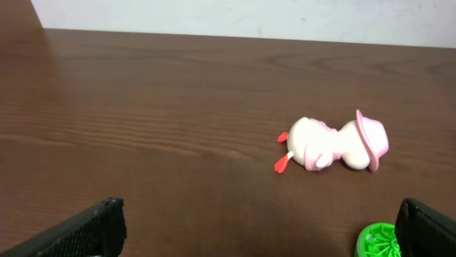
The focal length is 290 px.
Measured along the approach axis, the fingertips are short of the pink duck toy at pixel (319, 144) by 0.18 m.
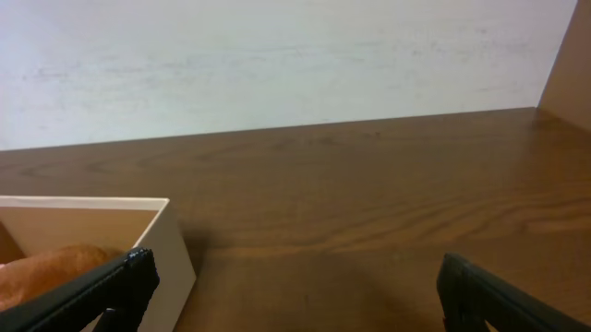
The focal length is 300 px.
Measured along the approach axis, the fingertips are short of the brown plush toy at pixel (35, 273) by 0.09 m.
